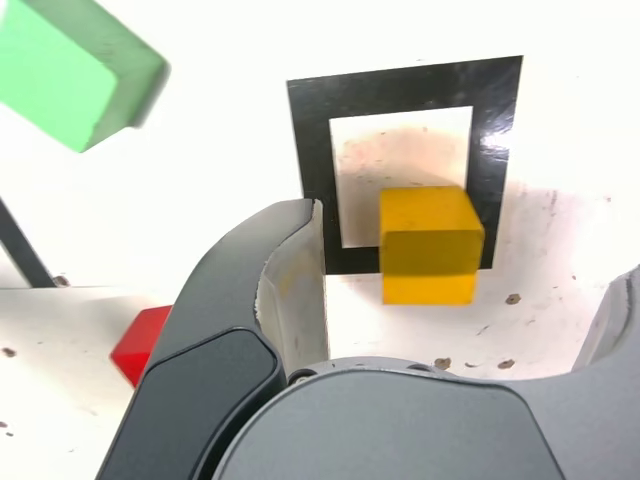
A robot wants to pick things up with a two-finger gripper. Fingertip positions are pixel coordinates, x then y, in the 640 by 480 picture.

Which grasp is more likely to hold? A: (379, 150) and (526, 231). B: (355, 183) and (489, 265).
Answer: B

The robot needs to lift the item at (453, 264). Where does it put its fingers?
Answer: [[355, 234], [488, 229]]

